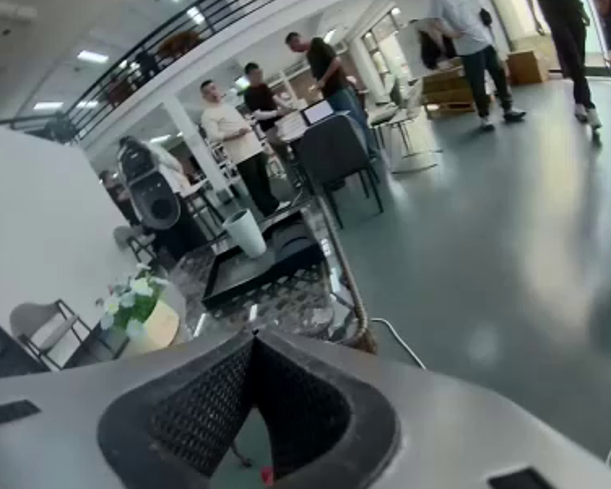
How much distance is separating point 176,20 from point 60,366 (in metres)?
5.341

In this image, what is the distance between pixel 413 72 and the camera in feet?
13.466

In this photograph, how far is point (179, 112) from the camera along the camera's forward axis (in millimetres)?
3587

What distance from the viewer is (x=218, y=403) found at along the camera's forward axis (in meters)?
0.078

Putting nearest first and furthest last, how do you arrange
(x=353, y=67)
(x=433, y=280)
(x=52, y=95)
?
1. (x=433, y=280)
2. (x=52, y=95)
3. (x=353, y=67)

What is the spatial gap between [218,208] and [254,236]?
3840 mm

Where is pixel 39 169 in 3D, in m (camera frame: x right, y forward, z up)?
(-2.837, 1.612, 0.731)

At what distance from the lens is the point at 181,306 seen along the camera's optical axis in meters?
0.624

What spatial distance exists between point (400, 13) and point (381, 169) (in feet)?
13.093

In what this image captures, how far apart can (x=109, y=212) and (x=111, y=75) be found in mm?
3080

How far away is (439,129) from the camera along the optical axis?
9.074 ft

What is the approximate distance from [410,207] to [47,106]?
6.074 metres

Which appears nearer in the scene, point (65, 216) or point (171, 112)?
point (65, 216)

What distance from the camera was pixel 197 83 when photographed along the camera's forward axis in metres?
3.609

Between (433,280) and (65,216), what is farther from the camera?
(65,216)

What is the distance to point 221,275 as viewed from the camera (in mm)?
654

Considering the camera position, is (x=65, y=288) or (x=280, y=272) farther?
(x=65, y=288)

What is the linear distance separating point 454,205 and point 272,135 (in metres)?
1.965

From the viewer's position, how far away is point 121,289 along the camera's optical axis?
17.44 inches

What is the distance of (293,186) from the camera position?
10.483ft

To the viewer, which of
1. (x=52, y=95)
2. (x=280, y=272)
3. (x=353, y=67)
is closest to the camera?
(x=280, y=272)

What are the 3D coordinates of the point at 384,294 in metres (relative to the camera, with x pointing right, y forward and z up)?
(0.393, 1.238, -0.252)

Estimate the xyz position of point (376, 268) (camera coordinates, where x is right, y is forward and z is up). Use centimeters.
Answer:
(39.9, 141.1, -14.0)
